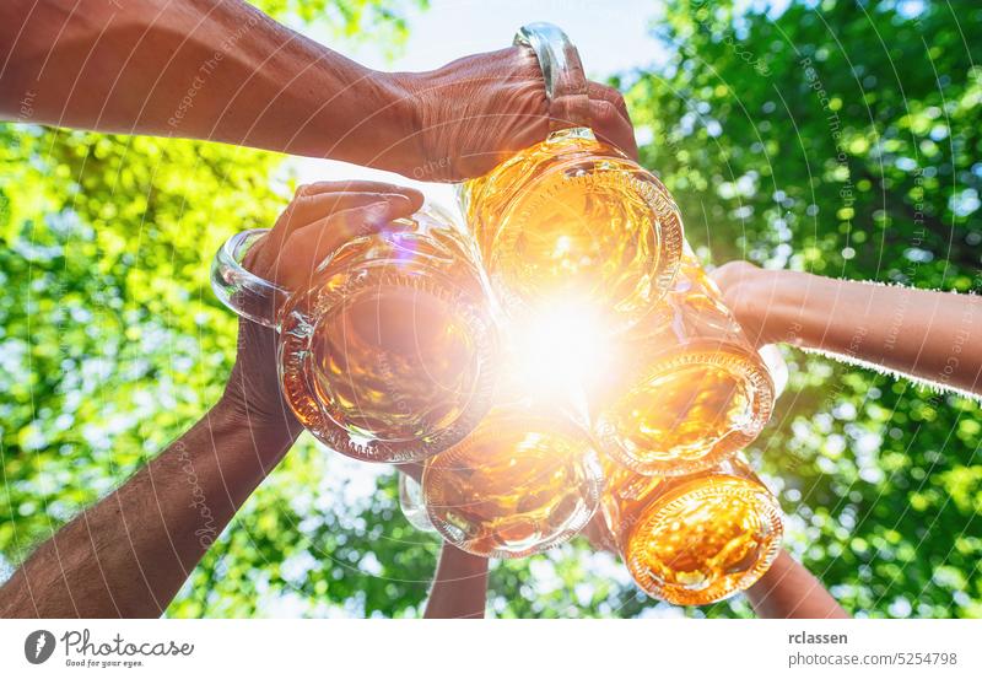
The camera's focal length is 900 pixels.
dist the glass beer mug at <573, 210> to the spot at pixel <93, 522>? In mm, please. Just the number. -> 387
is the spot at pixel <93, 522> behind the glass beer mug at <573, 210> depth-wise -> yes
Give me the depth of the spot at pixel <484, 515>. In mm, please. Just the number. -> 518
distance camera the spot at pixel <356, 340>
In mm, please. Just the number. -> 451
I'd like the distance from the camera to the spot at pixel <66, 96>. In mm, please. Just the number. -> 464
What is the distance between the spot at pixel <66, 96> and the spot at pixel <356, 340>, measured point to point? In mm, please. Just the number. -> 197
